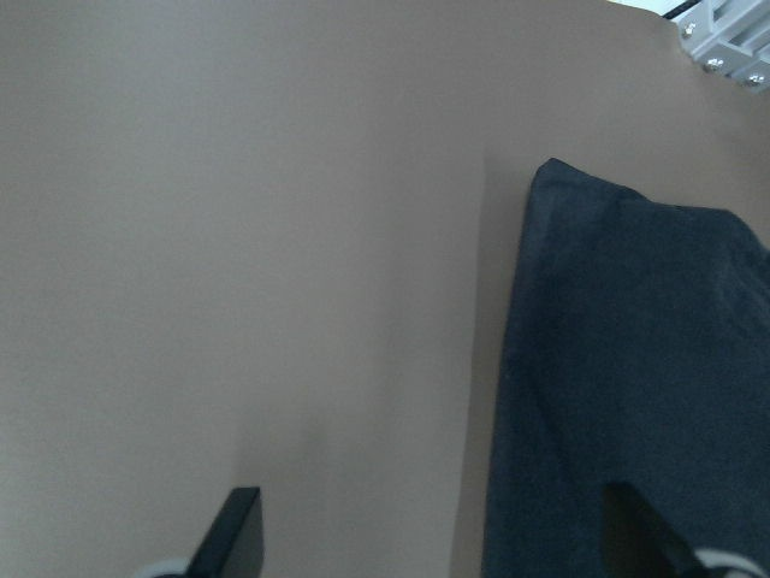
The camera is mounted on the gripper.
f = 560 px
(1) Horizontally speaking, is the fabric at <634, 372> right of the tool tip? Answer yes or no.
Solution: yes
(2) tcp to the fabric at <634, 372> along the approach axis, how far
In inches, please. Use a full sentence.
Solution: The forward distance from the fingertips along the tool axis to the fabric at <634, 372> is 4 in.
